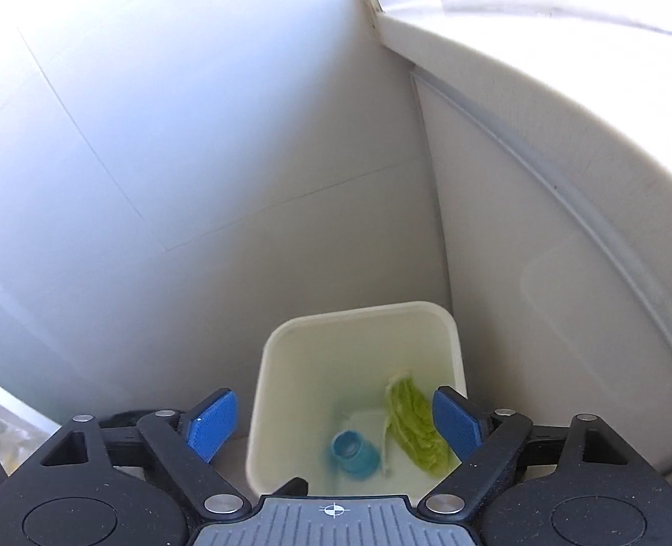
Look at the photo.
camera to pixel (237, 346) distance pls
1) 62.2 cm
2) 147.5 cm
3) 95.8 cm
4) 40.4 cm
1
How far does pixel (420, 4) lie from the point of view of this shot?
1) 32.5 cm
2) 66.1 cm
1
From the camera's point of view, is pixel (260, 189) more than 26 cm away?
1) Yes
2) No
1
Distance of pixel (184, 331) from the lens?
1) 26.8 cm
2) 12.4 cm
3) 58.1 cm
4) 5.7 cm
3
